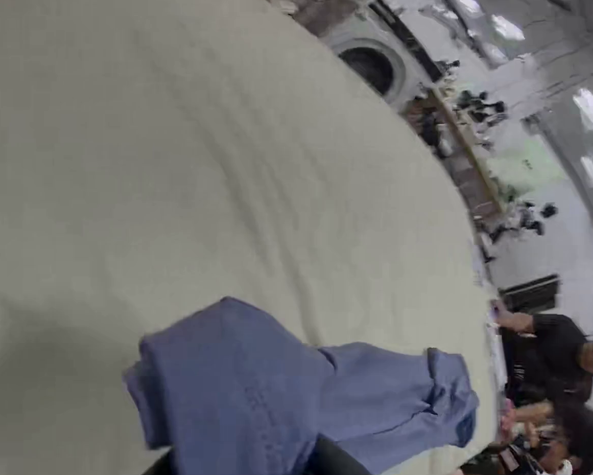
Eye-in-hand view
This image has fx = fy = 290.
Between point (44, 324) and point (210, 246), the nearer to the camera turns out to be point (44, 324).
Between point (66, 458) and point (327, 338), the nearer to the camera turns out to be point (66, 458).
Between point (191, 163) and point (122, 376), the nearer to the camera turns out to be point (122, 376).
